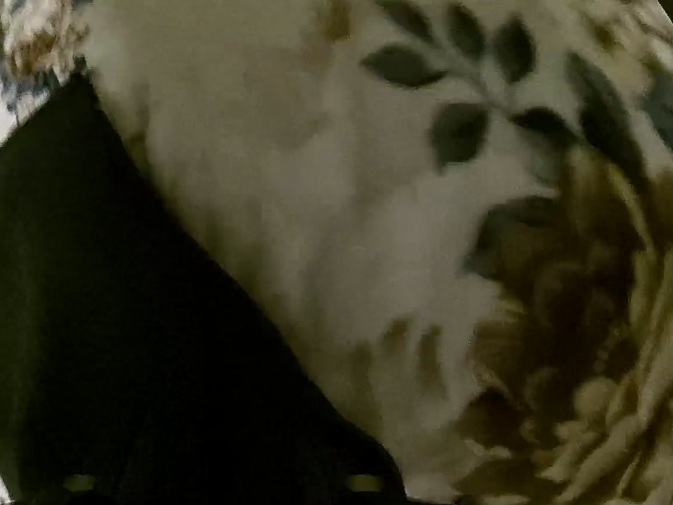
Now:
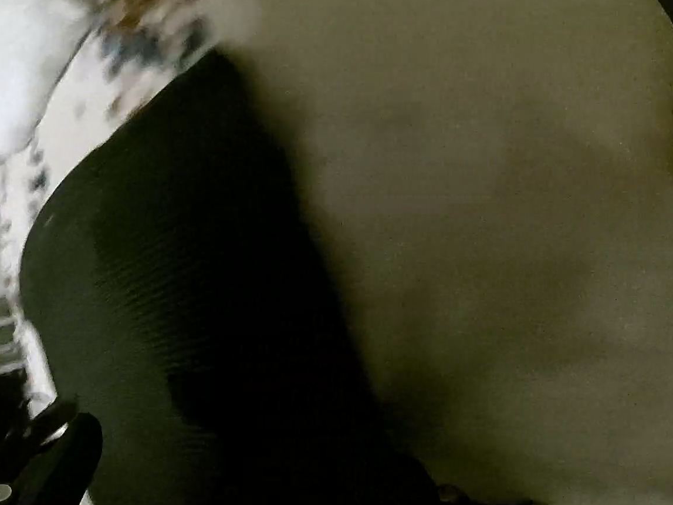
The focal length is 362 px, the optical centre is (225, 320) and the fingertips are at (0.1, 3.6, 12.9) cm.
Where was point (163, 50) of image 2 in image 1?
[49, 84]
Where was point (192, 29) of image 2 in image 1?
[73, 66]
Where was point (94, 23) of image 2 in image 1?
out of view
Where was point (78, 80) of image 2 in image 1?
out of view
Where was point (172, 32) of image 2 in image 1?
[58, 71]
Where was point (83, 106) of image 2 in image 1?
out of view
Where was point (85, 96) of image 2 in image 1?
out of view
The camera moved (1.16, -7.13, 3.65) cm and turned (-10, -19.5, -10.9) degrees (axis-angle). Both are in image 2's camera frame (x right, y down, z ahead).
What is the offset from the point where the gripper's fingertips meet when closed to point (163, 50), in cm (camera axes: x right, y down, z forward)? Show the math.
Match in image 1: (49, 84)
Lens distortion: too large to triangulate
Depth ~ 12.8 cm
Right of the camera ~ -2.8 cm
Down from the camera ~ -12.2 cm
Offset = (right, down, depth) - fingertips = (-2.8, -12.2, 12.8) - (0.1, 3.6, 12.9) = (-2.9, -15.8, -0.1) cm
Between the fingers? no
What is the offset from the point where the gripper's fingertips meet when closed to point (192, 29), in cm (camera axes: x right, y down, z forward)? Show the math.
Match in image 1: (73, 66)
Lens distortion: too large to triangulate
Depth ~ 11.0 cm
Right of the camera ~ -1.4 cm
Down from the camera ~ -11.7 cm
Offset = (right, down, depth) - fingertips = (-1.4, -11.7, 11.0) - (0.1, 3.6, 12.9) = (-1.5, -15.3, -1.9) cm
Between the fingers? no
